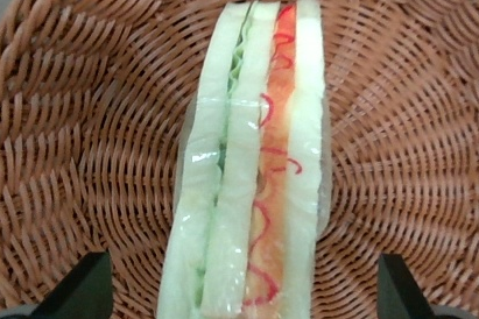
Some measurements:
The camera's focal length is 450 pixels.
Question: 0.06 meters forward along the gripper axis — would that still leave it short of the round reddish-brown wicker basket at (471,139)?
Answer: Yes

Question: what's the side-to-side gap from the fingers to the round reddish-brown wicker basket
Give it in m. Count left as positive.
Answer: -0.114

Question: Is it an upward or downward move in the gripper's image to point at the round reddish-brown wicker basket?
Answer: up

